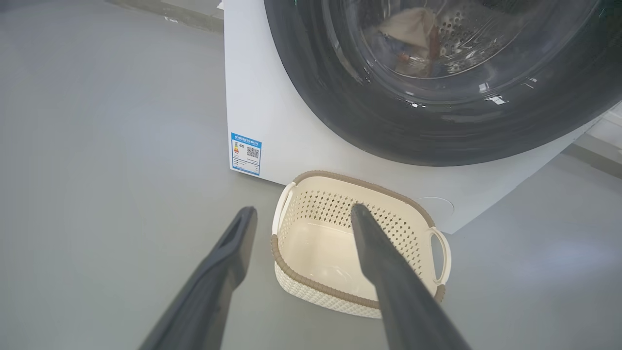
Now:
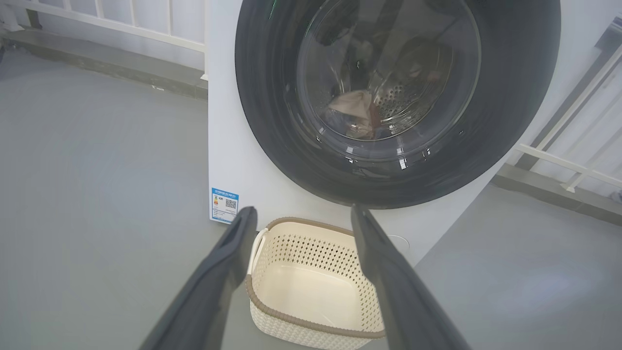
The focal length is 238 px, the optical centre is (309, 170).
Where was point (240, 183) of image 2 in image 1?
[264, 129]
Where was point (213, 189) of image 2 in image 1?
[232, 135]
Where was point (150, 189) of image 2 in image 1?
[166, 133]
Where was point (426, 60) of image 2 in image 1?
out of view
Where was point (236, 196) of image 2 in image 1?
[259, 144]
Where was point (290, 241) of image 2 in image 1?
[319, 198]
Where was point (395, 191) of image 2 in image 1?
[459, 146]
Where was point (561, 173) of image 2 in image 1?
[619, 138]
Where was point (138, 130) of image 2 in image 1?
[151, 67]
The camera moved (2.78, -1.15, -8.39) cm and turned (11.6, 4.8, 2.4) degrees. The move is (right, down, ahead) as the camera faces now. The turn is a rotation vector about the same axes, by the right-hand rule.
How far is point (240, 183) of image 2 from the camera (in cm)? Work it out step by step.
In image 1: (264, 129)
Lens distortion: small
With the camera's turn undone = (264, 129) rotated by (-11.6, -4.8, -2.4) degrees = (243, 180)
Disparity in x = 243 - 240 = 3 px, too small to triangulate
Depth by eye ~ 53.4 cm
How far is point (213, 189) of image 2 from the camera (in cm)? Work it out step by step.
In image 1: (232, 135)
Lens distortion: small
With the camera's turn undone = (232, 135) rotated by (-11.6, -4.8, -2.4) degrees = (210, 187)
Disparity in x = 210 - 213 = -3 px, too small to triangulate
Depth by eye ~ 55.3 cm
